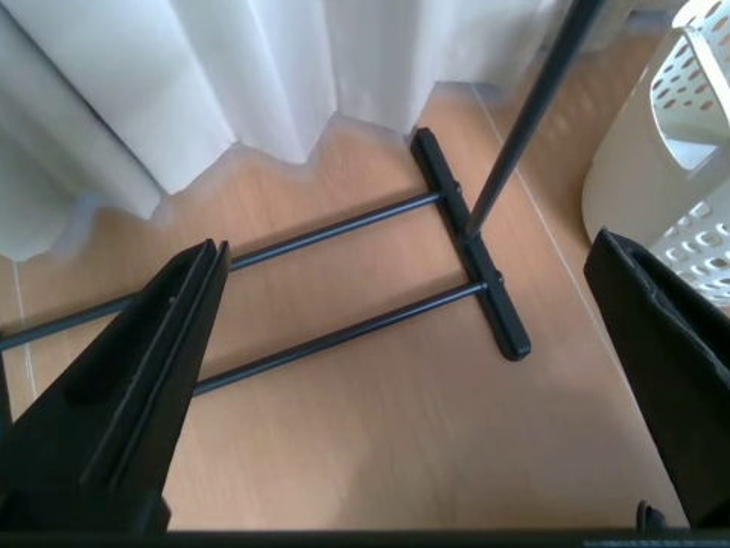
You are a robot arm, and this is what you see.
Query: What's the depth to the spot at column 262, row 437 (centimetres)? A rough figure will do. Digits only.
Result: 71
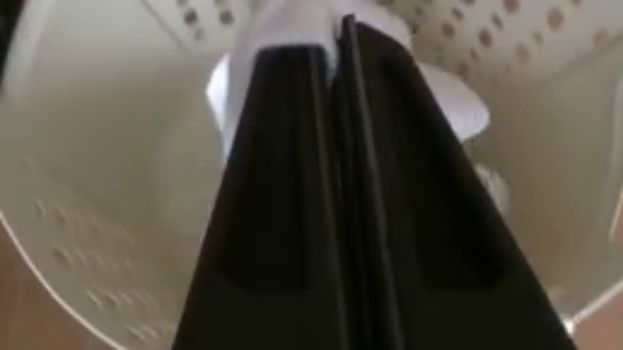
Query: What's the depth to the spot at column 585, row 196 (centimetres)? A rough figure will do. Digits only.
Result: 51
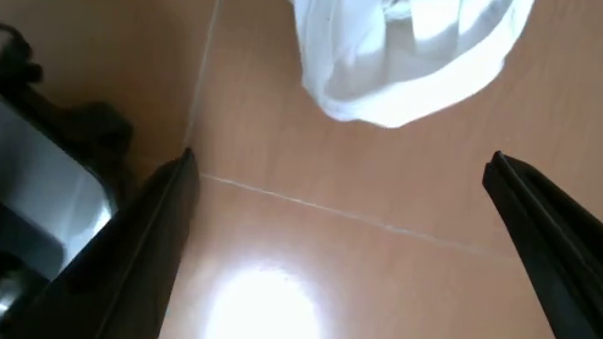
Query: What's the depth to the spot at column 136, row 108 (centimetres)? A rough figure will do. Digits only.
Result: 69
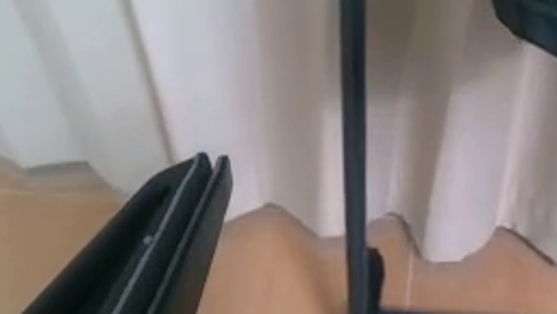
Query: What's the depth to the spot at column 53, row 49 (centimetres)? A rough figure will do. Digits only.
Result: 107
